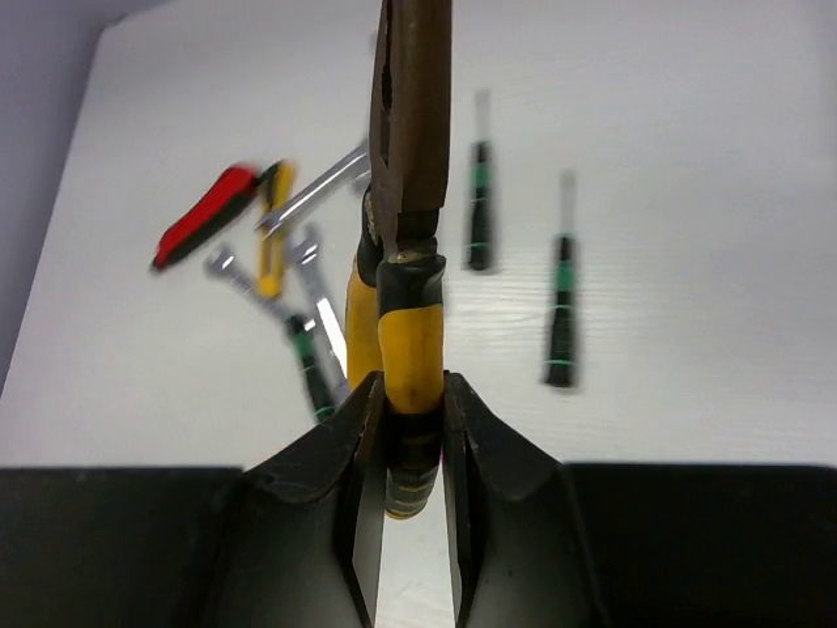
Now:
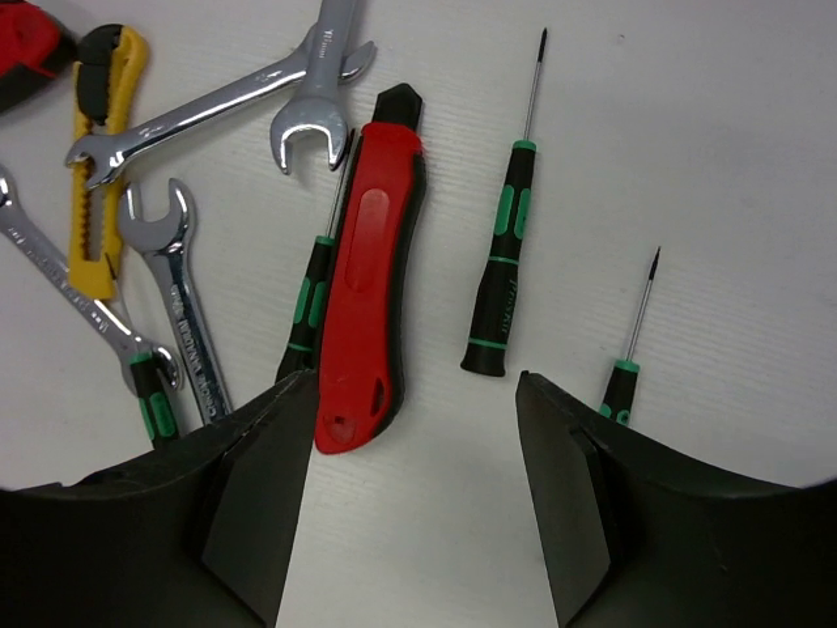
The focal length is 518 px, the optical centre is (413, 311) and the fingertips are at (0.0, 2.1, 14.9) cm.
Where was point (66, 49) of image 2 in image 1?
[254, 181]
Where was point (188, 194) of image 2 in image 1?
[314, 229]
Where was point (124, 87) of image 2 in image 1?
[281, 187]
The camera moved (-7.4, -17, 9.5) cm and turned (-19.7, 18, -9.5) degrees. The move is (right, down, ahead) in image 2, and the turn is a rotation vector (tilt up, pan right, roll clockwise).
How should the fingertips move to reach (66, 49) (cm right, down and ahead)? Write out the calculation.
In image 1: (254, 181)
Lens distortion: small
With the camera's turn undone = (254, 181) rotated by (19.7, -18, 9.5) degrees = (45, -138)
Disparity in y = -138 - 49 = -187 px
Pixels from centre = -138 - 311 = -449 px
Depth = (focal length × move down - pixels from centre × move ahead) / disparity = (518 × (-17) - (-449) × 9.5) / (-187) = (-8806 - (-4265.5)) / (-187) = -4540.5 / (-187) = 24.3 cm
Right of the camera ≈ -16.6 cm
Down from the camera ≈ -12.5 cm
From the fingertips = (right, down, depth) - fingertips = (-16.6, -12.5, 24.3) - (0.0, 2.1, 14.9) = (-16.6, -14.6, 9.4) cm
Between the fingers? no
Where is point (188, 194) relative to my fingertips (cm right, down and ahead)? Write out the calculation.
In image 1: (314, 229)
Lens distortion: small
With the camera's turn undone = (314, 229) rotated by (19.7, -18, 9.5) degrees = (135, -35)
Disparity in y = -35 - 194 = -229 px
Pixels from centre = -35 - 311 = -346 px
Depth = (focal length × move down - pixels from centre × move ahead) / disparity = (518 × (-17) - (-346) × 9.5) / (-229) = (-8806 - (-3287)) / (-229) = -5519 / (-229) = 24.1 cm
Right of the camera = (x - centre x) × depth / focal length = (188 - 413) × 24.1 / 518 = -10.5 cm
Down from the camera = (y - centre y) × depth / focal length = (194 - 311) × 24.1 / 518 = -5.4 cm
From the fingertips = (right, down, depth) - fingertips = (-10.5, -5.4, 24.1) - (0.0, 2.1, 14.9) = (-10.5, -7.5, 9.2) cm
Between the fingers? no
